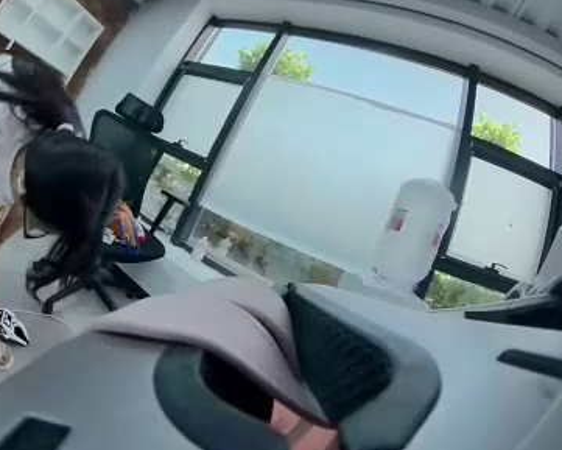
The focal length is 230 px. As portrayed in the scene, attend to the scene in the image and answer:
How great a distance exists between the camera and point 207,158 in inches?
79.40

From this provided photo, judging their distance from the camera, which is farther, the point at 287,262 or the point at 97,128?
the point at 287,262

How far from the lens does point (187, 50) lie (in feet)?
7.00

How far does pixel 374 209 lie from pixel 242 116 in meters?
1.43

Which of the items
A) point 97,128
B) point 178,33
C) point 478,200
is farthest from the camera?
point 178,33

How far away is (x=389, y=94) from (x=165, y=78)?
2.35 meters

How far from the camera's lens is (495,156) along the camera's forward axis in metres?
1.41

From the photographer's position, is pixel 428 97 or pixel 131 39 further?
pixel 131 39

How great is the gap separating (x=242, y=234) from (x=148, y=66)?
2.02 m

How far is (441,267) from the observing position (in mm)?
1534

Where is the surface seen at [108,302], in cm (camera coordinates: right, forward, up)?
(-104.9, 130.2, -52.6)

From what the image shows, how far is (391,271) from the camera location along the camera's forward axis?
1.12 meters

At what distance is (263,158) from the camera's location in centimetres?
197.0

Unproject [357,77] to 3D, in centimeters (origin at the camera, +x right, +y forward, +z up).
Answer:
(69.8, 177.6, 131.0)

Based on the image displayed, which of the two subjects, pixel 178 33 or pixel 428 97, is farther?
pixel 178 33

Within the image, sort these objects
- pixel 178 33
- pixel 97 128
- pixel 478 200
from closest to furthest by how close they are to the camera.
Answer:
pixel 97 128, pixel 478 200, pixel 178 33

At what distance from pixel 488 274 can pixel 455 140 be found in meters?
1.08

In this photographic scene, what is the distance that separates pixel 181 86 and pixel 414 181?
2477 millimetres

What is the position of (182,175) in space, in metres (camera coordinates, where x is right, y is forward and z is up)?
(-0.947, 2.140, 0.449)

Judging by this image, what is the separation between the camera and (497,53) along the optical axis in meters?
1.16

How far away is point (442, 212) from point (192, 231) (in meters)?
1.90

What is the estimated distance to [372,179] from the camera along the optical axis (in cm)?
174.6

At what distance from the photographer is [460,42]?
4.178ft
